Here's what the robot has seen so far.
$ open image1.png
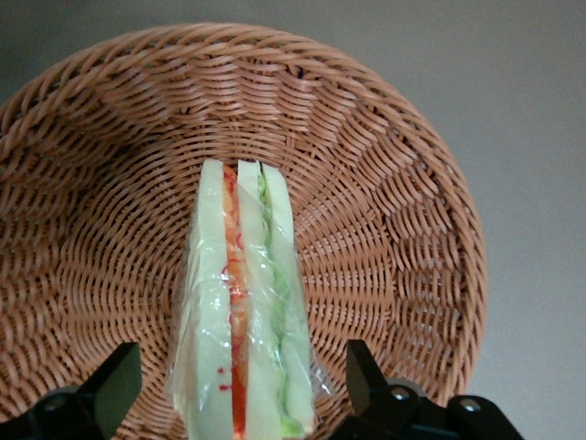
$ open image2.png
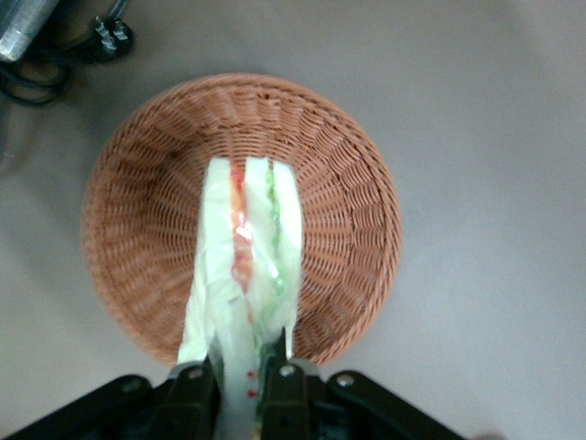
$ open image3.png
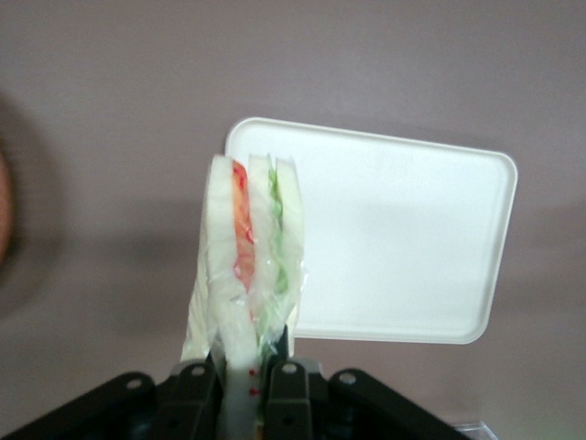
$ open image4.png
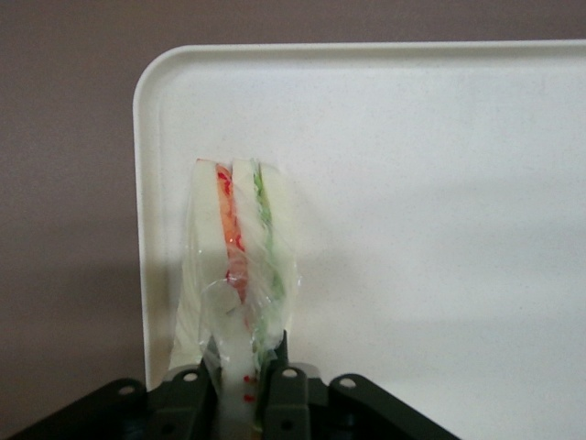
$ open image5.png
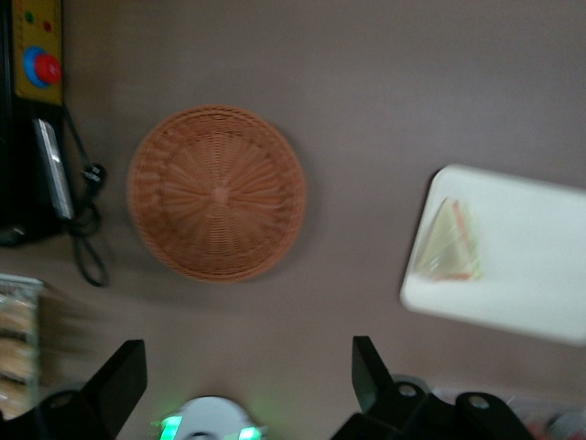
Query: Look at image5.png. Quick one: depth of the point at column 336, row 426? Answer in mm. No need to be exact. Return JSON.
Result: {"estimate_mm": 719}
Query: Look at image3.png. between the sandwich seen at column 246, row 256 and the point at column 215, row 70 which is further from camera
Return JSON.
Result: {"estimate": "point at column 215, row 70"}
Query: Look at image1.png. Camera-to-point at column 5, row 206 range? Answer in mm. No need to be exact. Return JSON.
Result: {"estimate_mm": 182}
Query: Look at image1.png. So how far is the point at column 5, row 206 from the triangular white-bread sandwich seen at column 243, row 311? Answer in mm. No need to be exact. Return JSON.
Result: {"estimate_mm": 140}
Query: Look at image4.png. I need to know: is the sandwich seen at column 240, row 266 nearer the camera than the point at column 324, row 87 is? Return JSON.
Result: {"estimate": true}
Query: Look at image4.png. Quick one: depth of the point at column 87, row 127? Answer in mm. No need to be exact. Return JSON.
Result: {"estimate_mm": 212}
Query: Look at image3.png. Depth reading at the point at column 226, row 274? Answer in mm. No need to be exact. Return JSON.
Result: {"estimate_mm": 157}
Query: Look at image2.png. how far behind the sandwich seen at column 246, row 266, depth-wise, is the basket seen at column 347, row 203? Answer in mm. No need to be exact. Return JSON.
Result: {"estimate_mm": 217}
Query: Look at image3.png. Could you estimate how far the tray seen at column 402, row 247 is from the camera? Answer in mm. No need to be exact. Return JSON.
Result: {"estimate_mm": 468}
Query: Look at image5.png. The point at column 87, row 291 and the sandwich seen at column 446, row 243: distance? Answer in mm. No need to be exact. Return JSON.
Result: {"estimate_mm": 683}
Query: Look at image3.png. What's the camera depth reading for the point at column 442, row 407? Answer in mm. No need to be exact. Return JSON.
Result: {"estimate_mm": 519}
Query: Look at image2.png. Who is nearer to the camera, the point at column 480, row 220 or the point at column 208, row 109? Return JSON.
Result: {"estimate": "point at column 208, row 109"}
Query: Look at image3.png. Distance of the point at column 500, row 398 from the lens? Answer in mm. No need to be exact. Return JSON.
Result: {"estimate_mm": 530}
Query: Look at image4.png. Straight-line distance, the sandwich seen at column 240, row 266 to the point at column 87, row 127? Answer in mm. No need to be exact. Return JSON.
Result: {"estimate_mm": 137}
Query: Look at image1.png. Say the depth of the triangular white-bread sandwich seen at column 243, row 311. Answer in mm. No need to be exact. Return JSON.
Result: {"estimate_mm": 148}
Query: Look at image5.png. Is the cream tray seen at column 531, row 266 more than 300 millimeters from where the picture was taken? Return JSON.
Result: {"estimate": true}
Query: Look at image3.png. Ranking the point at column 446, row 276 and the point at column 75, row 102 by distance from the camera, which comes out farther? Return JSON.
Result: {"estimate": "point at column 446, row 276"}
